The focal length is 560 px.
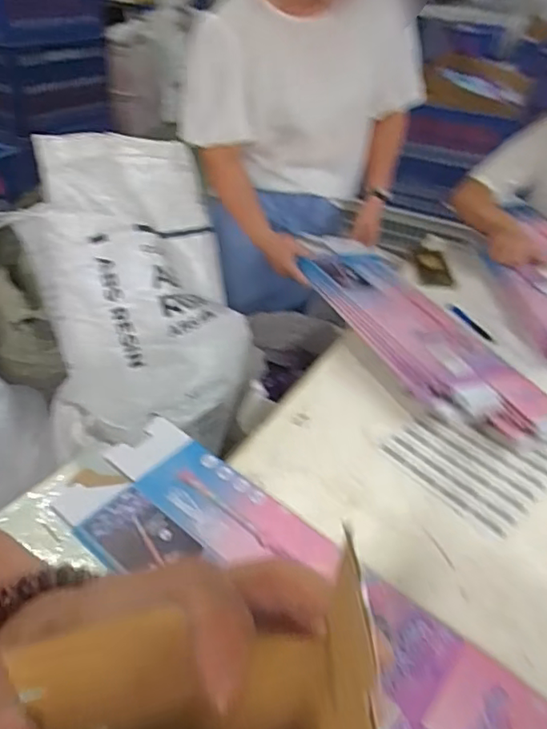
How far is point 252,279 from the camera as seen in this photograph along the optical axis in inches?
54.47

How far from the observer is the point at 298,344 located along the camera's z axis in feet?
4.64

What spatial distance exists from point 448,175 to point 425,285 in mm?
1325

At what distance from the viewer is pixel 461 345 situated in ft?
3.39

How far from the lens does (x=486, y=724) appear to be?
567 mm

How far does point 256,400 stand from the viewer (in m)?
1.10

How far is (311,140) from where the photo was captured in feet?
4.07

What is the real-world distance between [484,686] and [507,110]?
2302 millimetres

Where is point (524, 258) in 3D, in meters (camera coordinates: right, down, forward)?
(0.557, -0.242, 1.288)

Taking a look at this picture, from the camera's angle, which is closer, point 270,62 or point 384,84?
point 270,62

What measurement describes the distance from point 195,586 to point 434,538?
0.64m

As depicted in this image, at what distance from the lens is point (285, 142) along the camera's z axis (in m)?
1.24

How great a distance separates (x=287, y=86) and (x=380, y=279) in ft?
1.44

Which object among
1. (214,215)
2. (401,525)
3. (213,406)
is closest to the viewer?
(401,525)

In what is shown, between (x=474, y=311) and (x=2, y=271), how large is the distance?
1.08 metres

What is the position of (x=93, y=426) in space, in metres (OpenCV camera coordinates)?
(-0.389, 0.130, 1.193)

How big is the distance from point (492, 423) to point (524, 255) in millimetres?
568

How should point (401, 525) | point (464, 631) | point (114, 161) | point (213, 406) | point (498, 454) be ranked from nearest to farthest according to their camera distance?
point (464, 631)
point (401, 525)
point (498, 454)
point (114, 161)
point (213, 406)

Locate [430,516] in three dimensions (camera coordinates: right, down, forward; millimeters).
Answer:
(205, 198, 766)

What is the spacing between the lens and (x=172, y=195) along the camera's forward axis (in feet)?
3.61

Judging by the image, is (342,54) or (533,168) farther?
(533,168)

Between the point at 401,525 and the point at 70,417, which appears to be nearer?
the point at 401,525

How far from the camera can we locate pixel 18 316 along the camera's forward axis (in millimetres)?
1232
